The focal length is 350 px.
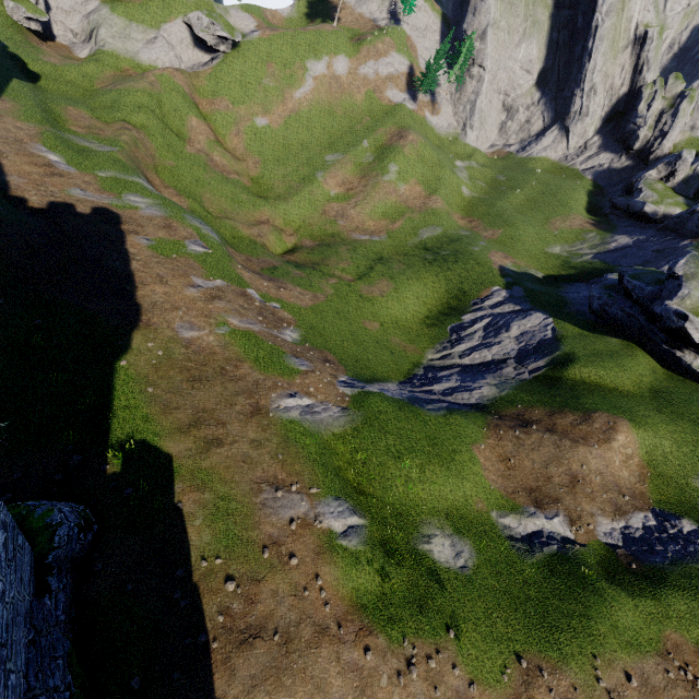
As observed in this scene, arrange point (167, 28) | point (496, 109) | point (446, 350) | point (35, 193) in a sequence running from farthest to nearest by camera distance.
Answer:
point (496, 109)
point (167, 28)
point (446, 350)
point (35, 193)

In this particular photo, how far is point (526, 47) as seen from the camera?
205ft

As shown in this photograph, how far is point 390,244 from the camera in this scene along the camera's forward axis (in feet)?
153

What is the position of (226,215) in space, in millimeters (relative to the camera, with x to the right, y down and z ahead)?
(-14238, -15504, 40500)

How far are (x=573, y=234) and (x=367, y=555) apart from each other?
54516 millimetres

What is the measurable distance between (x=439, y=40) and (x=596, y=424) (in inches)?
3047

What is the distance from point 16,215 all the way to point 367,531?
26479 millimetres

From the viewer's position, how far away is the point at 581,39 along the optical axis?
59.2 metres

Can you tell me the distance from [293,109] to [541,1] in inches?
1983

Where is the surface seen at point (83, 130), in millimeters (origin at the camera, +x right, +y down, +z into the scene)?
(-26347, -21695, 34625)

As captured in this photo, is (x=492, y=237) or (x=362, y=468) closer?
(x=362, y=468)

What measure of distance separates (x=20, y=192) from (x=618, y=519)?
42.6 metres

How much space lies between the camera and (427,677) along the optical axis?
39.6ft

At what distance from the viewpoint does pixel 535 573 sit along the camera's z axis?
15914 millimetres

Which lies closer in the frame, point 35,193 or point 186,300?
point 186,300

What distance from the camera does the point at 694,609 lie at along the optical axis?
50.0ft

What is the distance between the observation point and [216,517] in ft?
44.9

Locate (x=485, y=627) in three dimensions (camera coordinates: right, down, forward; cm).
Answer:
(539, 1102, 1386)

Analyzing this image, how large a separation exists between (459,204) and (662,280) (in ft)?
106

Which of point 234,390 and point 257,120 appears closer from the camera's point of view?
point 234,390

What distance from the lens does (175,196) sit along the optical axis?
3678 centimetres

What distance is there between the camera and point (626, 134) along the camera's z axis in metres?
58.2

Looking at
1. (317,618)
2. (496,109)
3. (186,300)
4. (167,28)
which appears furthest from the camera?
(496,109)
